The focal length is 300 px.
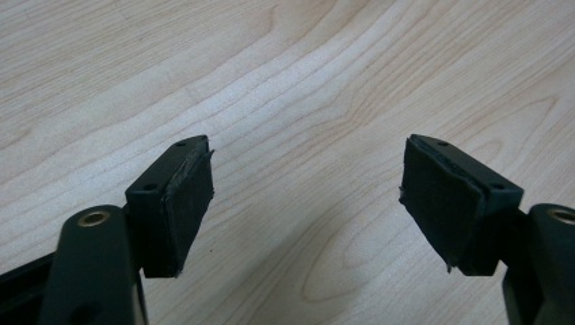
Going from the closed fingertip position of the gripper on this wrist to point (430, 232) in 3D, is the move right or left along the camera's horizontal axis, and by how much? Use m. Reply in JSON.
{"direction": "right", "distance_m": 0.038}

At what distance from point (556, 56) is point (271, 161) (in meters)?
0.18

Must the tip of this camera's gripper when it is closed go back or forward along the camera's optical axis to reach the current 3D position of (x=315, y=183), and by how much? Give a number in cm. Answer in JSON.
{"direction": "forward", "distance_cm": 2.7}

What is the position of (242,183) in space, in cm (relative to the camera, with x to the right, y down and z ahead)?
(-2.0, 0.9, 13.1)

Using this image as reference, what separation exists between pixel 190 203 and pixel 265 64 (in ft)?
0.30

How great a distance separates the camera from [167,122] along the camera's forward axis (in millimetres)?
138

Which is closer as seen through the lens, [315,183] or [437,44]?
[315,183]

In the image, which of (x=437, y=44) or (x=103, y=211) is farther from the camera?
(x=437, y=44)

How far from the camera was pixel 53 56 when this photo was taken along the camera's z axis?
0.14 m

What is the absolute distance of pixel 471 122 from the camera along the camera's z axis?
0.501 ft

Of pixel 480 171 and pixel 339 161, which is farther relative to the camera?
pixel 339 161

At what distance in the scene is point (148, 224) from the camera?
2.85 inches

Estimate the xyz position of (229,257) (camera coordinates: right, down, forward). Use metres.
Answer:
(-0.024, 0.039, 0.121)

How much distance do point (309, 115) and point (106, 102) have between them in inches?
3.81

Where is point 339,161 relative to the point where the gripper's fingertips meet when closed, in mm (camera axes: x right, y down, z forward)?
(20, 4, 31)

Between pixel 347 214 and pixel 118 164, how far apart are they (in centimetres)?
10.4

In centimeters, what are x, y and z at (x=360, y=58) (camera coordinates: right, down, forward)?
(3.9, -5.6, 15.9)

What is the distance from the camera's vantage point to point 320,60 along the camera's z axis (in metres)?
0.16

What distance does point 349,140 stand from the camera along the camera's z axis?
0.14 m

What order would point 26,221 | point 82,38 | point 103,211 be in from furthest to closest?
point 82,38 → point 26,221 → point 103,211

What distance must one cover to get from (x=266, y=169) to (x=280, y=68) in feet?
0.18

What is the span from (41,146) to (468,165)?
0.541 feet

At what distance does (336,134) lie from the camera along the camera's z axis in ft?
0.47

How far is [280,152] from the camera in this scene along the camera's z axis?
138 millimetres

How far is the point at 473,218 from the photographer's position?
0.07 m

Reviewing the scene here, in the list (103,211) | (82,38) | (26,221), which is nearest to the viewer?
(103,211)

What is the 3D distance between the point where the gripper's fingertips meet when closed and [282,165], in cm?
3.0
